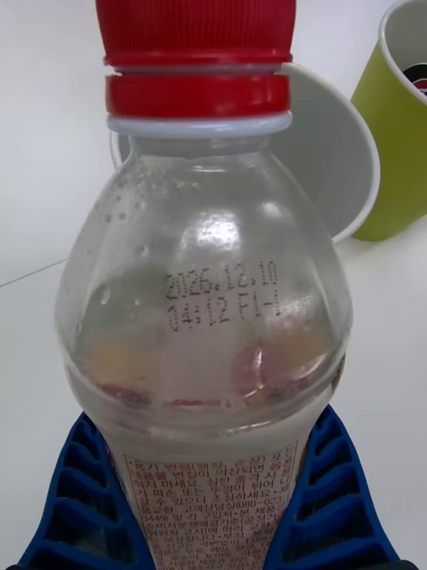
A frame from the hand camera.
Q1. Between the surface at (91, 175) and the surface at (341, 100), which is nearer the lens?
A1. Between the surface at (341, 100) and the surface at (91, 175), the one more in the foreground is the surface at (341, 100).

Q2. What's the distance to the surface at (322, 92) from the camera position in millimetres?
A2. From the viewpoint of this photo, the surface at (322, 92) is 304 millimetres away.

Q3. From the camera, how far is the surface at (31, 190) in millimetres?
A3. In this image, the depth of the surface at (31, 190) is roughly 471 millimetres.

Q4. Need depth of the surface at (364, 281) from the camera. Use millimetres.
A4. Measured from the camera, the surface at (364, 281) is 491 millimetres away.

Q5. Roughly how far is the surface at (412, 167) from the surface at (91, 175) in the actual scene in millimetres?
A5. Measured point to point, the surface at (412, 167) and the surface at (91, 175) are 404 millimetres apart.

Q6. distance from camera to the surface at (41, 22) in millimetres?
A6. The surface at (41, 22) appears at a camera distance of 591 millimetres.

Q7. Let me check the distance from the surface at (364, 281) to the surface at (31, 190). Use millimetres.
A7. Straight-line distance, the surface at (364, 281) to the surface at (31, 190): 476 millimetres.

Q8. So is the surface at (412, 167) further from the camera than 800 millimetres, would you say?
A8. No.

